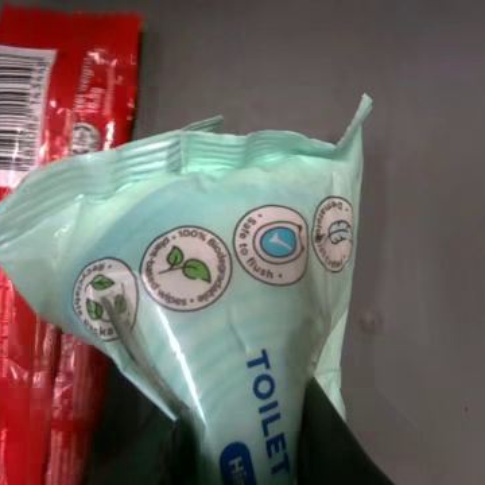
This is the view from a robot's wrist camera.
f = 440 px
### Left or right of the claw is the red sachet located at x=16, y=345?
left

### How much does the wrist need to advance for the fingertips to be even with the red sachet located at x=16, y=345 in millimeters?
14mm

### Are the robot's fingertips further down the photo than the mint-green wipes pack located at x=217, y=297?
yes

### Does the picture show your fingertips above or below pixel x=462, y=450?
above

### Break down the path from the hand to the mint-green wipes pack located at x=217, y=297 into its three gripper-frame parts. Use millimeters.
left: 4mm, up: 28mm, back: 3mm

